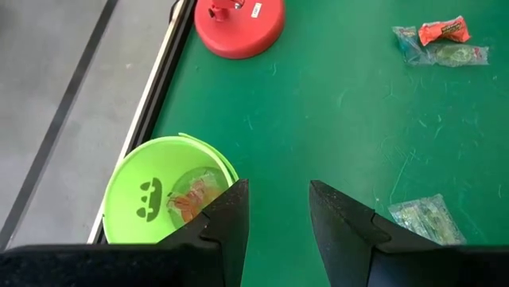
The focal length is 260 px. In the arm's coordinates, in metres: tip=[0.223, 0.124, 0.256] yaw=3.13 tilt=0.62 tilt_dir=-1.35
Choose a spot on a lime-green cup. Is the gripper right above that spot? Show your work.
Lime-green cup: pixel (137, 220)
Going straight down, the gripper lands at: (295, 205)
Gap right in the image ≈ -0.192 m
Gap up in the image ≈ -0.019 m
Image right, in the arm's axes = (cos(yaw), sin(yaw)) = (cos(3.13), sin(3.13)) = (-1.000, 0.012)
Image up, in the arm's axes = (-sin(yaw), cos(yaw)) = (-0.012, -1.000)
Move = gap right × image right + gap up × image up = -0.192 × (-1.000, 0.012) + (-0.019) × (-0.012, -1.000) = (0.192, 0.017) m
New position = tip + move = (0.223, 0.124) + (0.192, 0.017) = (0.415, 0.141) m
Distance to move = √(0.192² + 0.017²) = 0.193 m
Lined up (within 0.02 m)? 0.193 ≥ 0.02, so no
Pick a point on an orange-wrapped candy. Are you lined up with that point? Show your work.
Orange-wrapped candy: pixel (451, 29)
Going straight down, the gripper lands at: (295, 205)
Gap right in the image ≈ 0.226 m
Gap up in the image ≈ 0.237 m
Image right, in the arm's axes = (cos(yaw), sin(yaw)) = (cos(3.13), sin(3.13)) = (-1.000, 0.012)
Image up, in the arm's axes = (-sin(yaw), cos(yaw)) = (-0.012, -1.000)
Move = gap right × image right + gap up × image up = 0.226 × (-1.000, 0.012) + 0.237 × (-0.012, -1.000) = (-0.229, -0.234) m
New position = tip + move = (0.223, 0.124) + (-0.229, -0.234) = (-0.006, -0.110) m
Distance to move = √((-0.229)² + (-0.234)²) = 0.327 m
Lined up (within 0.02 m)? 0.327 ≥ 0.02, so no
